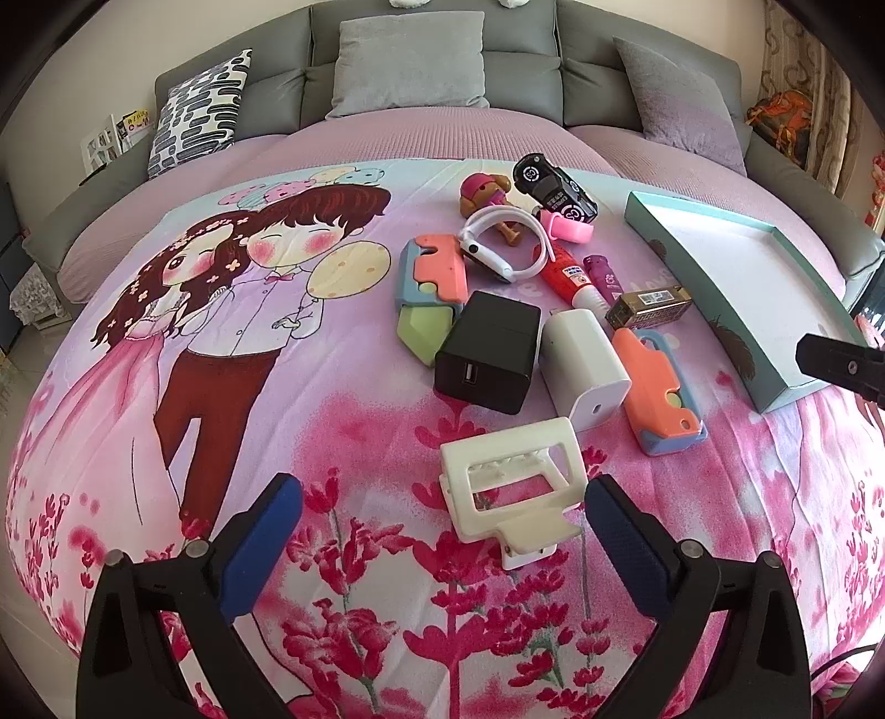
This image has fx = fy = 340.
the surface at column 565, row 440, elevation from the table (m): 0.025
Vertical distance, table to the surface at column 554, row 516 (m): 0.021
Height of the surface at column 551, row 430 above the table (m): 0.026
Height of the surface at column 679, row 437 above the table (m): 0.015
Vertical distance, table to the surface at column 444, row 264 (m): 0.018
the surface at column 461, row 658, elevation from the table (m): 0.000
